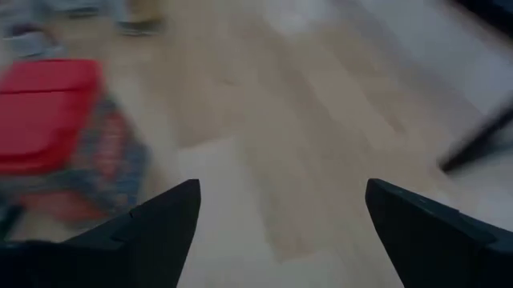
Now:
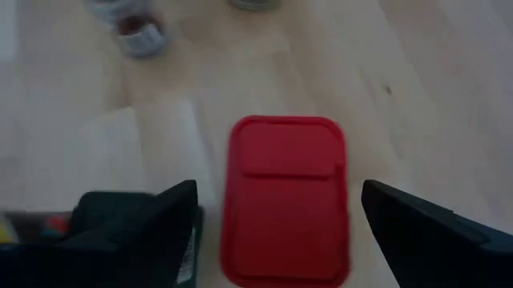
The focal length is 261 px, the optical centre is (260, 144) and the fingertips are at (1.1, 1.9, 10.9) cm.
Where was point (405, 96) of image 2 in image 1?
[239, 88]
